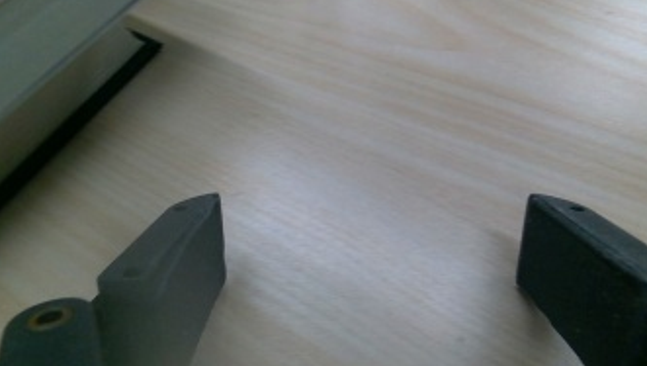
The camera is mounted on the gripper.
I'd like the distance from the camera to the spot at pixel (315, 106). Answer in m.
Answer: 0.132 metres
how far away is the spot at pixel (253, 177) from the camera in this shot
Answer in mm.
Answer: 121 millimetres
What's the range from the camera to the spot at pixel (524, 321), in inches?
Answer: 3.9 inches
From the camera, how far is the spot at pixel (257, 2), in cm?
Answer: 15.6 centimetres
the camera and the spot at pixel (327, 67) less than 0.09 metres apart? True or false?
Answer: false
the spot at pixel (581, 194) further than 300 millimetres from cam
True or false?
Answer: false
